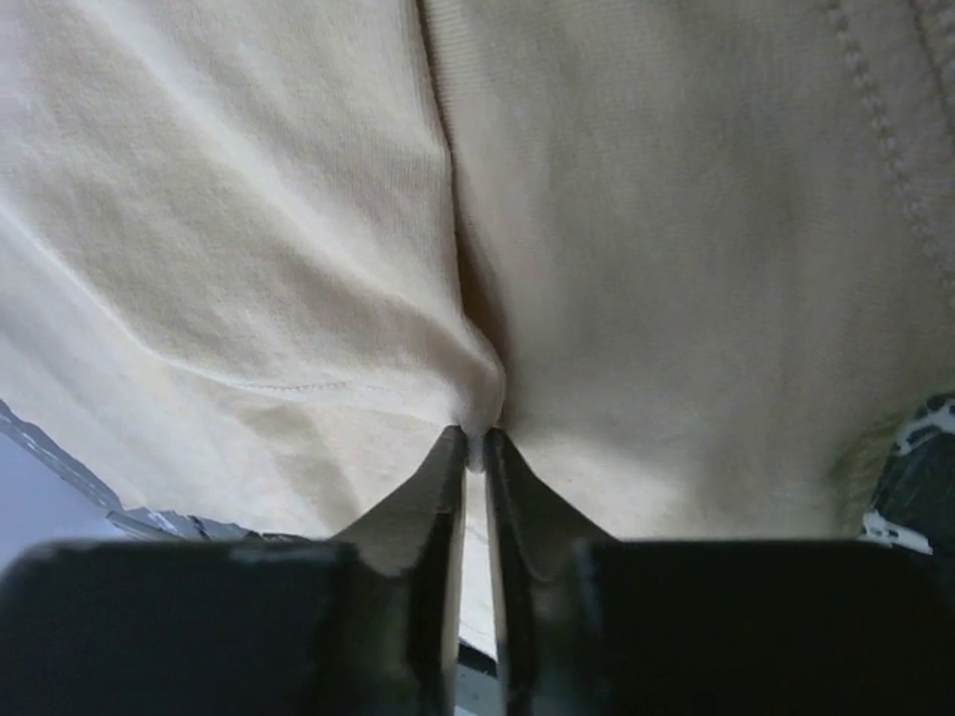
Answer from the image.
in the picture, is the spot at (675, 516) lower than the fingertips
Yep.
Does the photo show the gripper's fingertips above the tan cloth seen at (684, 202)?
Nope.
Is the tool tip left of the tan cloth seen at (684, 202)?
Yep
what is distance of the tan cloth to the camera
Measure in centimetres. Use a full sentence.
In camera coordinates, the tan cloth has a depth of 9.1 cm.
